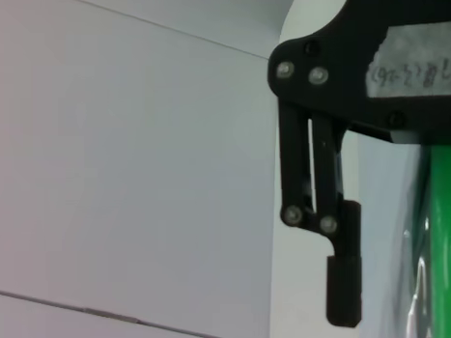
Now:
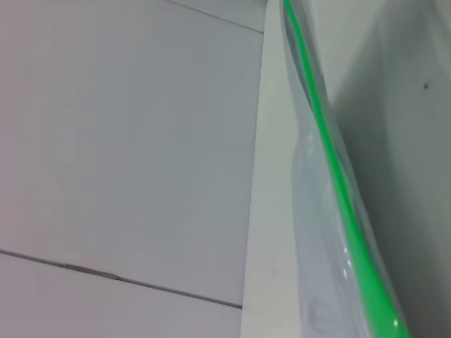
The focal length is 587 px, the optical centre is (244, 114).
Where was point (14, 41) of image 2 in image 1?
[28, 78]
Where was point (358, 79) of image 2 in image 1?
hidden
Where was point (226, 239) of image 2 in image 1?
[249, 276]
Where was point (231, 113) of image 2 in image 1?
[248, 144]
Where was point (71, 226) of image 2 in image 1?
[90, 268]
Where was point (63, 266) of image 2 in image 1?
[83, 310]
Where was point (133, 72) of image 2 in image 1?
[149, 106]
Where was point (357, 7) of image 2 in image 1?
hidden
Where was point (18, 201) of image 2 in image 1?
[36, 243]
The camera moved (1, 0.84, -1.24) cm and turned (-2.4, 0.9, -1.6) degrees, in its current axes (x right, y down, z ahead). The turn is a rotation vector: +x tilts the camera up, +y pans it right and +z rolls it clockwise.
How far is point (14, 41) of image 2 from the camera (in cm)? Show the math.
Same point in image 1: (28, 78)
Lens distortion: small
With the camera's turn undone = (28, 78) rotated by (2.4, -0.9, 1.6) degrees = (18, 47)
Disparity in y = 47 − 41 = 6 px, too small to triangulate
Estimated depth ≈ 64.5 cm
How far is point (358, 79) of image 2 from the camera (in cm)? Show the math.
Same point in image 1: hidden, so can't triangulate
Estimated depth ≈ 43.3 cm
